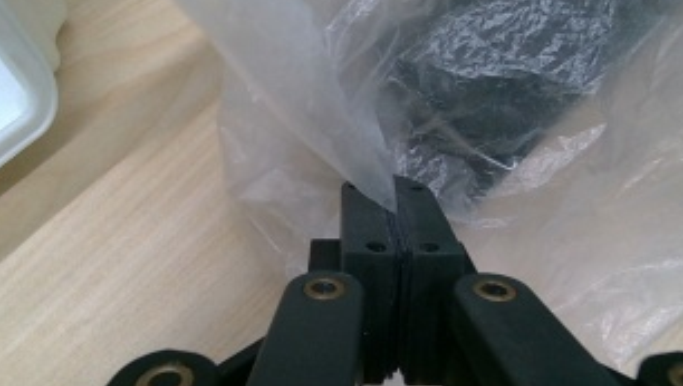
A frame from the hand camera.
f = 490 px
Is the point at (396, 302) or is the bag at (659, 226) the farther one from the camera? The bag at (659, 226).
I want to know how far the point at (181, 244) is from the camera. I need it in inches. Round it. 6 inches.
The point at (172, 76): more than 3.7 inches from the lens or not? Yes.
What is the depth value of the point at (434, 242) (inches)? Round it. 3 inches.
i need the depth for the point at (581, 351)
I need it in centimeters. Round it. 6 centimeters.
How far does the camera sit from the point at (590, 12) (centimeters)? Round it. 18 centimeters.
